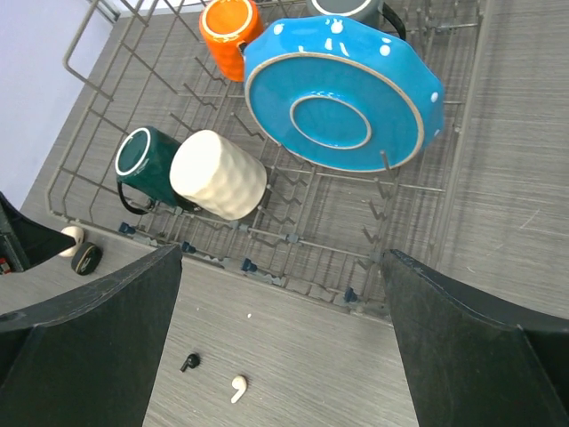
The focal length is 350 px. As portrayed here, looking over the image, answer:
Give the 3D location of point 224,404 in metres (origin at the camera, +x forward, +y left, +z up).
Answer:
(0.419, 0.074, -0.232)

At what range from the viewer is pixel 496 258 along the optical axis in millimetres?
362

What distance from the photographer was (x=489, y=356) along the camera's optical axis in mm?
70

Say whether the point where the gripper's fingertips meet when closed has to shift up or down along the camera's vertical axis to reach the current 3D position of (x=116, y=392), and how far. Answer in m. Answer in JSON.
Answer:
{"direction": "down", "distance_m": 0.031}

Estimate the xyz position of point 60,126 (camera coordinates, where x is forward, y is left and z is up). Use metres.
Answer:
(0.794, 0.520, 0.199)

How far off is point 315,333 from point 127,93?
1.936 ft

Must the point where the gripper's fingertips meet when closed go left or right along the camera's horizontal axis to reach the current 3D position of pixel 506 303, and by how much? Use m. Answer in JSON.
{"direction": "right", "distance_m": 0.056}

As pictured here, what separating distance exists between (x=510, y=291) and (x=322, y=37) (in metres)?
0.304

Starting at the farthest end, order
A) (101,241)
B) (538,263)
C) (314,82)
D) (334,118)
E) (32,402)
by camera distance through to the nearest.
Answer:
1. (101,241)
2. (538,263)
3. (334,118)
4. (314,82)
5. (32,402)

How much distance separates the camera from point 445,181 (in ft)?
1.327

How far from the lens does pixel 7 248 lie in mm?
411

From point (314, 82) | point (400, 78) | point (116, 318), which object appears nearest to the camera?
point (116, 318)

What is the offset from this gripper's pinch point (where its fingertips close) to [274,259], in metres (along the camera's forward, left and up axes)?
(0.306, 0.012, -0.042)

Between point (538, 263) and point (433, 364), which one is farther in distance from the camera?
point (538, 263)

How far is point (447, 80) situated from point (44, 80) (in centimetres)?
80.6

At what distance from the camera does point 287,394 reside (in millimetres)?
397

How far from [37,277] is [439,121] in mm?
686

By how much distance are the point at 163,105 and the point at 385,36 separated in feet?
1.650

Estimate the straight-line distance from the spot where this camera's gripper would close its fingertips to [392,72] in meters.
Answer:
0.170

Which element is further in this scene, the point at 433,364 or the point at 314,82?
the point at 314,82

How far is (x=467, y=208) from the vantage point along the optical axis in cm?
38.8

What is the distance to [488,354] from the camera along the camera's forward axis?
7.0 centimetres

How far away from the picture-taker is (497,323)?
68mm

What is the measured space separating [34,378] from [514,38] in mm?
554

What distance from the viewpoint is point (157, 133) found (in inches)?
17.30

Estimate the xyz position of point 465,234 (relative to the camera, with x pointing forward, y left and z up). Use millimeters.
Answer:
(381, -198, -23)
